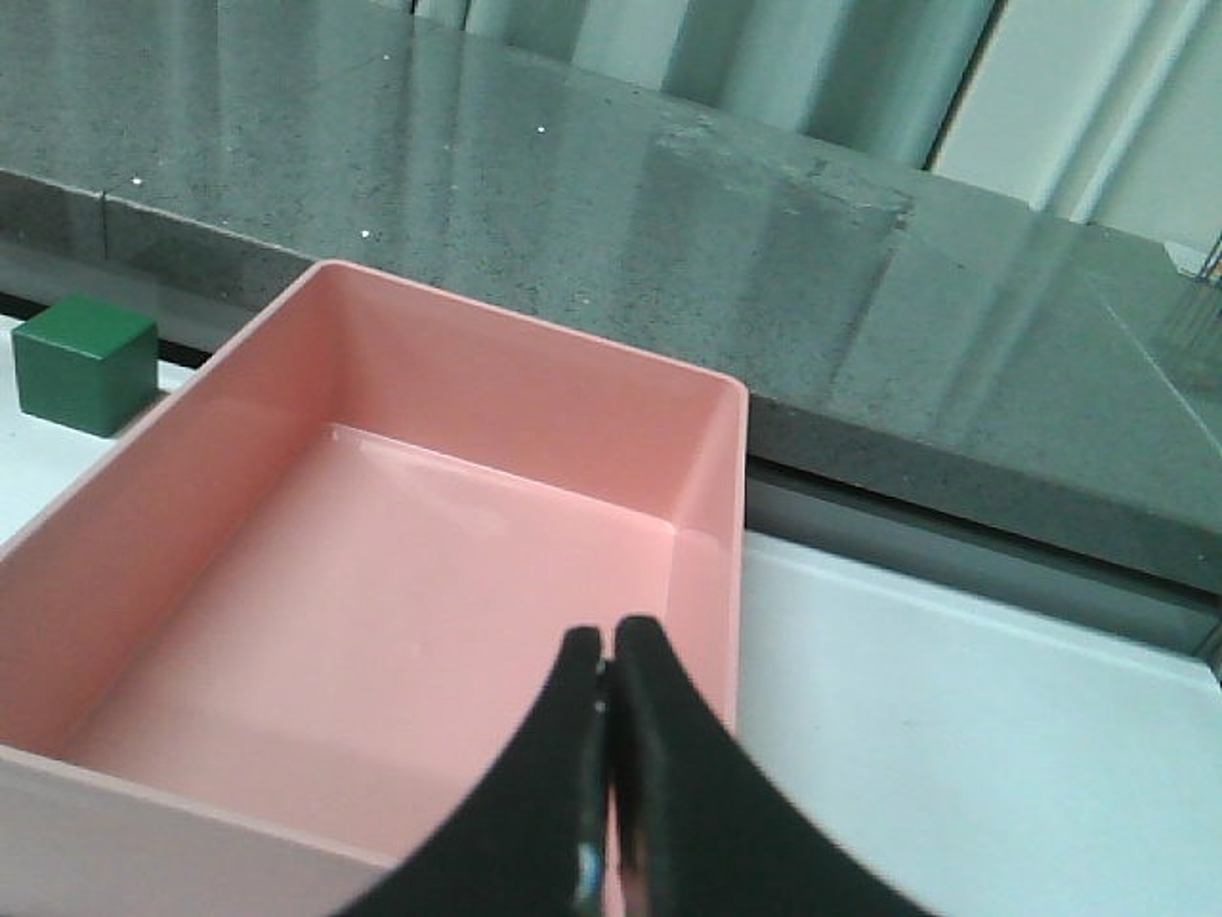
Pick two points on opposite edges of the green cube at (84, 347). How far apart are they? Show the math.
Physical size ≈ 7.3 cm
Opposite edges: (84, 297), (84, 430)
Size in pixels = 430 − 297 = 133 px
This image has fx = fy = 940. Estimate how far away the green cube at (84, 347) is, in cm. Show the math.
Distance = focal length × physical size / size in pixels = 940 × 7.3 / 133 = 51.6 cm
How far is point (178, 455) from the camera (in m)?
0.383
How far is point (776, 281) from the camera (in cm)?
67.5
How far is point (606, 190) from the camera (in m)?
0.744
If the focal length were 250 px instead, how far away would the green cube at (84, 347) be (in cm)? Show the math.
Distance = focal length × physical size / size in pixels = 250 × 7.3 / 133 = 13.7 cm
